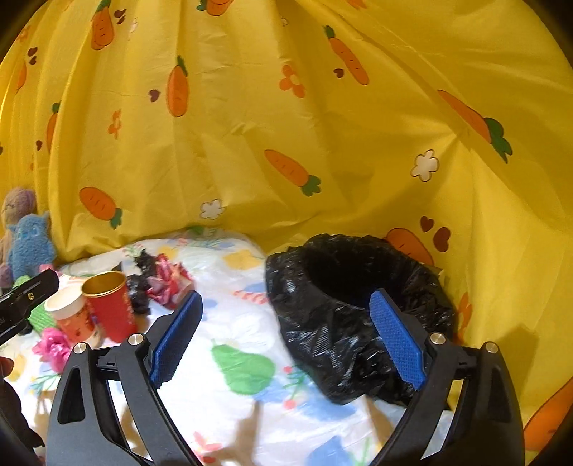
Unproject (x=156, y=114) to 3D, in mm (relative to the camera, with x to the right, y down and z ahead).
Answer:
(-285, -264, 376)

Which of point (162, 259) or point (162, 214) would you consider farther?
point (162, 214)

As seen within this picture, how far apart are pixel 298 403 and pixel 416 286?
0.842ft

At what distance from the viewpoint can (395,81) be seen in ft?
1.051

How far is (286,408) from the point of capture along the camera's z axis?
0.155 m

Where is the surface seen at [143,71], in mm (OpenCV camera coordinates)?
(-327, -375, 324)

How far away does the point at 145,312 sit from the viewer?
285 millimetres

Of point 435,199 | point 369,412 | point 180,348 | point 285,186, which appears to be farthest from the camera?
point 285,186

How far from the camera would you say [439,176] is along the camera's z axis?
354 millimetres

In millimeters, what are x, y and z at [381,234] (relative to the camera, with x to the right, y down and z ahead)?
(231, -1, 497)

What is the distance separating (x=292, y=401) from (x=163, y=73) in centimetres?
61.4

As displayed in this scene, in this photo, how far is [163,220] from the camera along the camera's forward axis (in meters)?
0.499

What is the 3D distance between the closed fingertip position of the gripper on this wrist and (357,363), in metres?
0.126

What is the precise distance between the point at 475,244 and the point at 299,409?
0.298 m

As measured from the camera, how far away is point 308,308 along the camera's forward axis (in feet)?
0.828

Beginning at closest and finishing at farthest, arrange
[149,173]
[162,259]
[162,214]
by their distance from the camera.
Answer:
[162,259]
[149,173]
[162,214]

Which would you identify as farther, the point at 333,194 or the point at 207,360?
the point at 333,194

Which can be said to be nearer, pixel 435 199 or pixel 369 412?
pixel 369 412

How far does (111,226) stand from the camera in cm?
49.1

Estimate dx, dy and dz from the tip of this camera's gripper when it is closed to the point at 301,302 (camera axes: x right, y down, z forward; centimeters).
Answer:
(1.8, 4.5, 13.1)

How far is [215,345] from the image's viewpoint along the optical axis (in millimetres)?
236

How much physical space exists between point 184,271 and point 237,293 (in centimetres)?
9.6

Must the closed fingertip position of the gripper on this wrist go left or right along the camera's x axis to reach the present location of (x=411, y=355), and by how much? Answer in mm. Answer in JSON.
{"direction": "right", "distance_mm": 45}

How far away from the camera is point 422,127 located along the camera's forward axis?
0.344 metres

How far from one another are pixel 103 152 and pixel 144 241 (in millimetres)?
286

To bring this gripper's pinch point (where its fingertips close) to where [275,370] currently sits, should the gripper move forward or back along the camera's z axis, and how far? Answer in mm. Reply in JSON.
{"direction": "forward", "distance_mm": 71}

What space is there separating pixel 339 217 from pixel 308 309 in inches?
13.43
